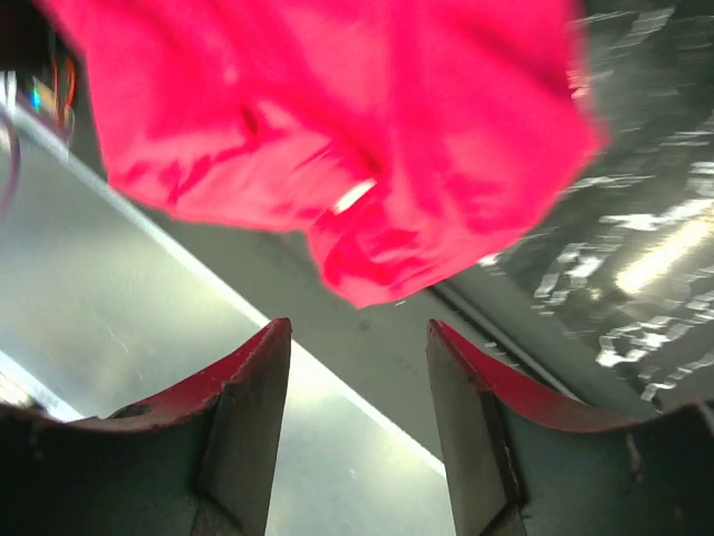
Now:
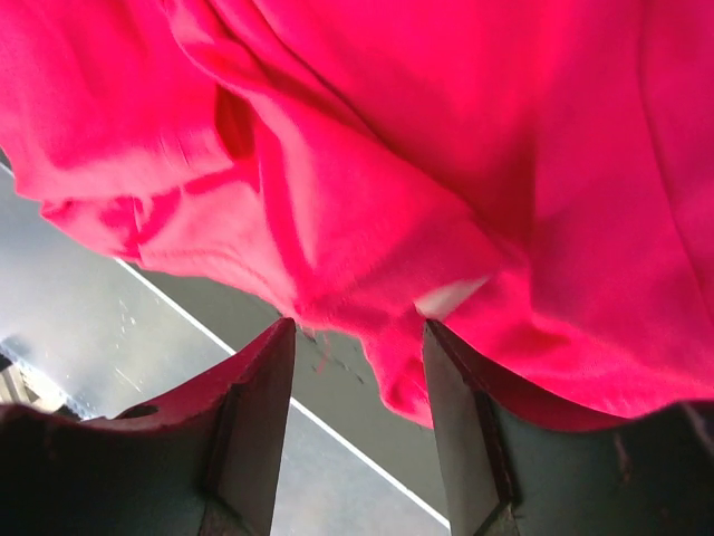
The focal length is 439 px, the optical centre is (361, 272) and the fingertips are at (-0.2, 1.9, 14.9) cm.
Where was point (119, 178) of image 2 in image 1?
[183, 148]
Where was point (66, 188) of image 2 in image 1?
[147, 155]
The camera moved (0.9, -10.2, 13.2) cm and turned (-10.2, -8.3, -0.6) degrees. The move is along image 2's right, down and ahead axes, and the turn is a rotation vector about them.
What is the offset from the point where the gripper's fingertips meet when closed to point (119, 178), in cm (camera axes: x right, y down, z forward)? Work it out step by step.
Same point in image 1: (183, 148)
Lens distortion: small
Corrected for the turn = (183, 148) rotated by (10.2, 8.3, 0.6) degrees = (246, 65)
Disparity in x = 246 - 119 = 127 px
Pixels from centre = 246 - 361 = -115 px
Depth = (focal length × move right - pixels from centre × move ahead) / disparity = (439 × 0.9 - (-115) × 13.2) / 127 = (395.1 - (-1518)) / 127 = 1913.1 / 127 = 15.1 cm
Right of the camera = (x - centre x) × depth / focal length = (119 - 361) × 15.1 / 439 = -8.3 cm
Down from the camera = (y - centre y) × depth / focal length = (178 - 272) × 15.1 / 439 = -3.2 cm
Offset = (right, down, depth) - fingertips = (-8.3, -3.2, 15.1) - (-0.2, 1.9, 14.9) = (-8.1, -5.1, 0.2) cm
Between the fingers? no
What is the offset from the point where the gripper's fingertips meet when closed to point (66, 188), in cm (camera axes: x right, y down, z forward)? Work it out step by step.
Same point in image 1: (147, 155)
Lens distortion: small
Corrected for the turn = (147, 155) rotated by (10.2, 8.3, 0.6) degrees = (212, 74)
Disparity in x = 212 - 66 = 146 px
Pixels from centre = 212 - 361 = -149 px
Depth = (focal length × move right - pixels from centre × move ahead) / disparity = (439 × 0.9 - (-149) × 13.2) / 146 = (395.1 - (-1966.8)) / 146 = 2361.9 / 146 = 16.2 cm
Right of the camera ≈ -11.1 cm
Down from the camera ≈ -3.2 cm
Offset = (right, down, depth) - fingertips = (-11.1, -3.2, 16.2) - (-0.2, 1.9, 14.9) = (-10.9, -5.1, 1.3) cm
Between the fingers? no
